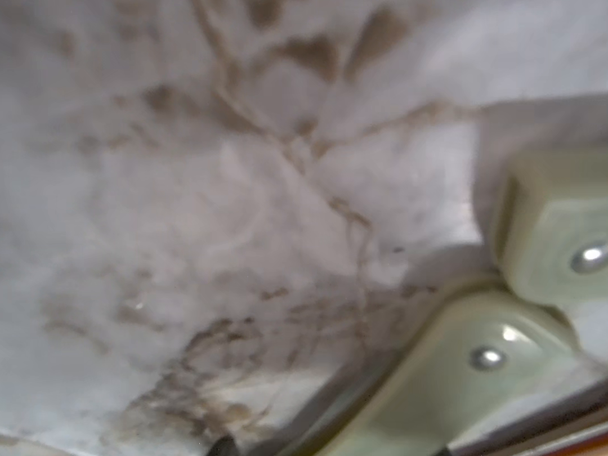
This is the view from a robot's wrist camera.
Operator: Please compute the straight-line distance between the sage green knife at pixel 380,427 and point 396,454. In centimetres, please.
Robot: 1.0
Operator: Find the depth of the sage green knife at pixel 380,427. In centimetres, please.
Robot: 7.4
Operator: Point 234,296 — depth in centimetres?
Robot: 6.6
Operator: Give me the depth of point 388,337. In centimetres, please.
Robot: 7.0
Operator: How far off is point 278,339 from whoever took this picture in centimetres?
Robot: 7.1
